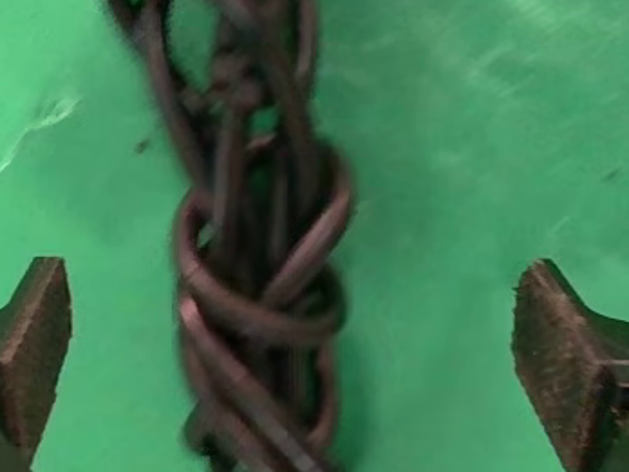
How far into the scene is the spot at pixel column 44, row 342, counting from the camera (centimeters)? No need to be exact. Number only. 14
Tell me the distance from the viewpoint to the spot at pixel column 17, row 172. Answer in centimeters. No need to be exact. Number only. 18
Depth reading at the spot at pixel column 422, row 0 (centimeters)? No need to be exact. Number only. 17
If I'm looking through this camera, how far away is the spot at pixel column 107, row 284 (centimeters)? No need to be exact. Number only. 19
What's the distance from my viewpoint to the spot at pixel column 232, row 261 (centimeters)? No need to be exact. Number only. 16
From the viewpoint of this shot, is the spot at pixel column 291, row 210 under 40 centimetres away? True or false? True.
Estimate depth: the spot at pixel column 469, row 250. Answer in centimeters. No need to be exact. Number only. 18
